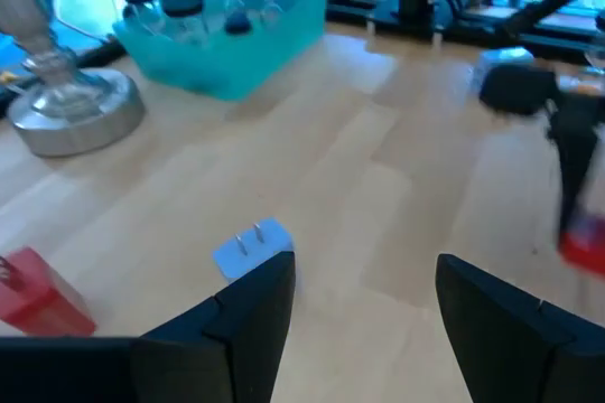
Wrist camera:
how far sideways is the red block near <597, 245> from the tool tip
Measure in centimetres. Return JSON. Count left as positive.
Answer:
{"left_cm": -14.5}
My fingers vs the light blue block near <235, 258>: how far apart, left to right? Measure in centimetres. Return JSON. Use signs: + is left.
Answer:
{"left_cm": 6.8}
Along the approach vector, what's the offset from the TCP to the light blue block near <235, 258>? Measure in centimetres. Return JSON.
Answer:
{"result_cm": 9.9}
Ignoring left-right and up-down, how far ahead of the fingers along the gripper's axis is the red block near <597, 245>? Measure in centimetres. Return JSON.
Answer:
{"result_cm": 9.2}
